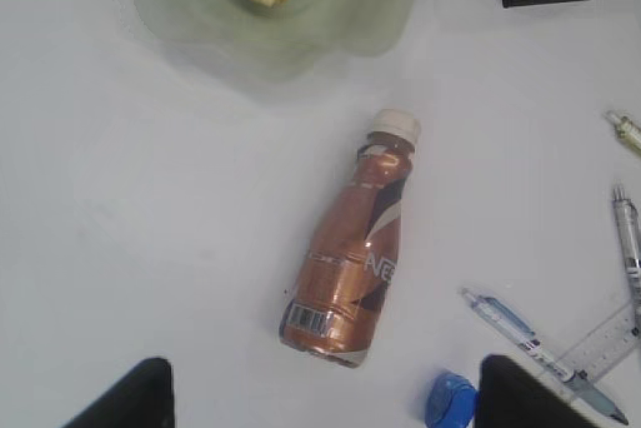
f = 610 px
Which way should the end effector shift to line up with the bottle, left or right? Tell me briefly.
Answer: Right, no doubt.
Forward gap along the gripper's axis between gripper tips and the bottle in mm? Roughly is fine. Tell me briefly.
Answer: 235mm or so.
